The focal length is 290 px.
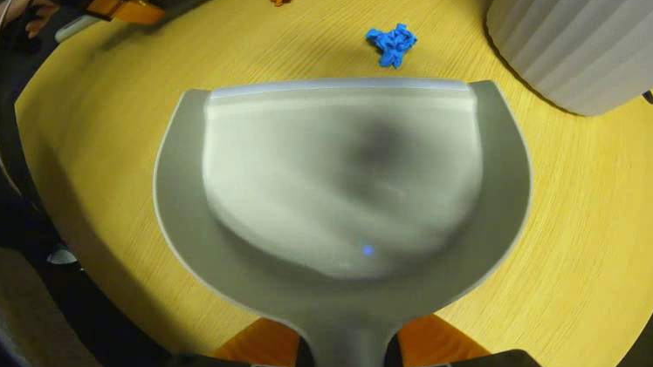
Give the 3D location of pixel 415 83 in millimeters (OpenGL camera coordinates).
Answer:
(55, 70, -156)

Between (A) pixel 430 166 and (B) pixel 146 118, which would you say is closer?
(A) pixel 430 166

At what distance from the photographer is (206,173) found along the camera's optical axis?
0.163 metres

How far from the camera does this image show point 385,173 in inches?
6.29

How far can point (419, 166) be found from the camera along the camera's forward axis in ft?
0.517

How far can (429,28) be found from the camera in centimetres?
24.1

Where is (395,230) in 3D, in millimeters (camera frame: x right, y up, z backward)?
(38, -30, -152)

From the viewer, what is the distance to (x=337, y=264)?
150 mm

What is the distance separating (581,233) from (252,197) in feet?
0.909

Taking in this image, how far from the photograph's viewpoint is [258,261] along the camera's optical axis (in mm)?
148

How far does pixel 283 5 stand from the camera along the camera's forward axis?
0.873 feet

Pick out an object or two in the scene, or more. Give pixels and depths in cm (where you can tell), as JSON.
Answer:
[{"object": "blue scrap", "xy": [390, 44], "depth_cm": 21.5}, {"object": "white ribbed garbage bin", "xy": [595, 20]}, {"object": "dustpan", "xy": [347, 186], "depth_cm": 16.1}]

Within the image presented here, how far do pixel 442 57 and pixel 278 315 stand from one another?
10.72 inches

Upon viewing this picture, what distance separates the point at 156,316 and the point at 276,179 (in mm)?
181

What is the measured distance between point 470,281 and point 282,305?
0.087 meters

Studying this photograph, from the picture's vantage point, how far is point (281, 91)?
0.160 meters

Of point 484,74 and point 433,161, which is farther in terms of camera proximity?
point 484,74

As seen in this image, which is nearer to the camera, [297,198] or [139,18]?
[297,198]
